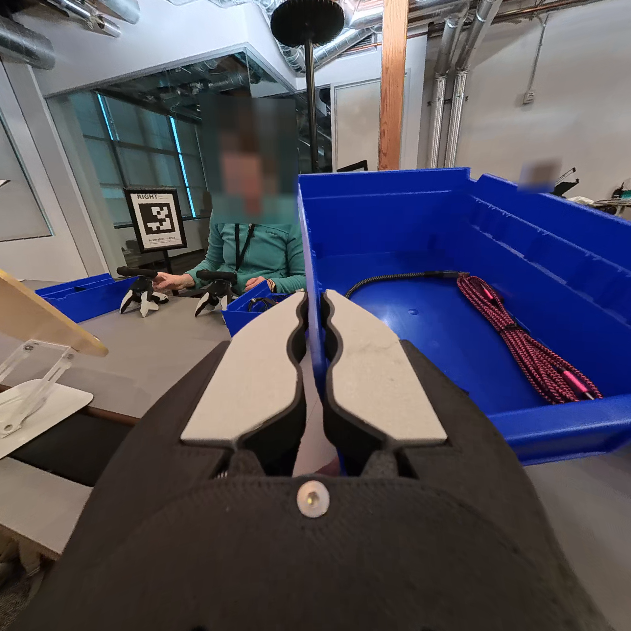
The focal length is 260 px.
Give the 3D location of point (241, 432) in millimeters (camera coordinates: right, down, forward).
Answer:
(-18, 28, 64)

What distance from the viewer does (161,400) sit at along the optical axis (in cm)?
7.2

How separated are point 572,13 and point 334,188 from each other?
5.24 m

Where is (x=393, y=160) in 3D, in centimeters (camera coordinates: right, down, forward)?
(74.3, -147.3, 252.2)

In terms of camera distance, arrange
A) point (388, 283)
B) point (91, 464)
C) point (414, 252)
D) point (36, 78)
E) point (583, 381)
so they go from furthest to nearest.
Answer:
point (36, 78) > point (91, 464) > point (414, 252) > point (388, 283) > point (583, 381)

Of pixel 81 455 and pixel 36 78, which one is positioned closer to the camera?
pixel 81 455

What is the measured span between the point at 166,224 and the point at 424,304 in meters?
1.55

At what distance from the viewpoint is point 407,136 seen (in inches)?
137.33

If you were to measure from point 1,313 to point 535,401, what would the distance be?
75.7cm

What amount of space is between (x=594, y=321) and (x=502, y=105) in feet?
16.20

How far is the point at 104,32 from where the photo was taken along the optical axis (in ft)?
8.98

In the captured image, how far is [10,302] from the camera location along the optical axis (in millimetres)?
414

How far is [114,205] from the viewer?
4423 mm

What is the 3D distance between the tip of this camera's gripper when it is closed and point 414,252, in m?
0.27

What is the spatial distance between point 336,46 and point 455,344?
13.200 feet

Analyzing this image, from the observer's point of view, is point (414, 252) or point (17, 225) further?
point (17, 225)

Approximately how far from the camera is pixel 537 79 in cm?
334.5

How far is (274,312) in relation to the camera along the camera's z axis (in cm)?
10.8

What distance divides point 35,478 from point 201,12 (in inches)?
149.83

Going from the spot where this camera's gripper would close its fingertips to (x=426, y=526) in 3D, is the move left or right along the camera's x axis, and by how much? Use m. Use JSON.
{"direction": "right", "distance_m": 0.019}

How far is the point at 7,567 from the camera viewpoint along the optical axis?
0.89 m

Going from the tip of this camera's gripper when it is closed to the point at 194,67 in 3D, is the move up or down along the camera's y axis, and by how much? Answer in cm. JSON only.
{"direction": "up", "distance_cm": 330.0}

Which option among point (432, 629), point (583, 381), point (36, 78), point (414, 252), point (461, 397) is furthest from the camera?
point (36, 78)

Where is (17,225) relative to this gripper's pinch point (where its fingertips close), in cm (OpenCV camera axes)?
(-386.7, -115.5, 329.0)

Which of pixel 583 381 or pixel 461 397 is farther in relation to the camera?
pixel 583 381

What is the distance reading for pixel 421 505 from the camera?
0.05 meters

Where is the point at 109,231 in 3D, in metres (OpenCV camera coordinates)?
(-3.219, -1.311, 4.132)
